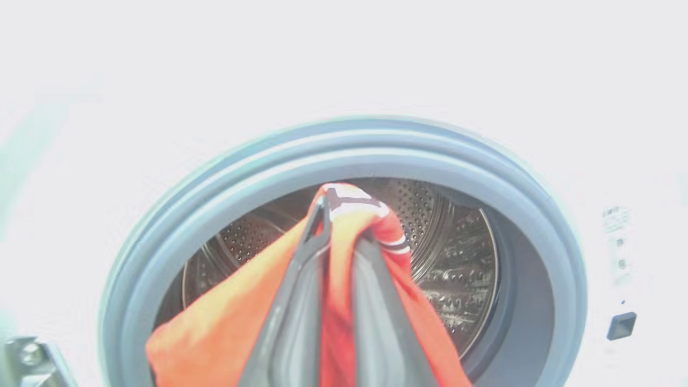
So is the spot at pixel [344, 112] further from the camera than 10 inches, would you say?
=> no
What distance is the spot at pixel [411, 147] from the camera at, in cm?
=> Roughly 14.3 centimeters from the viewpoint.
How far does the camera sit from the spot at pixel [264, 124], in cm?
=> 13.6 centimeters or so.
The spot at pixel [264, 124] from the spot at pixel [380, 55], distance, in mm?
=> I get 68 millimeters.
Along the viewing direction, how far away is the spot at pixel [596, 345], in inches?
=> About 7.8 inches from the camera.
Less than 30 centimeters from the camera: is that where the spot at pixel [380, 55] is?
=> yes
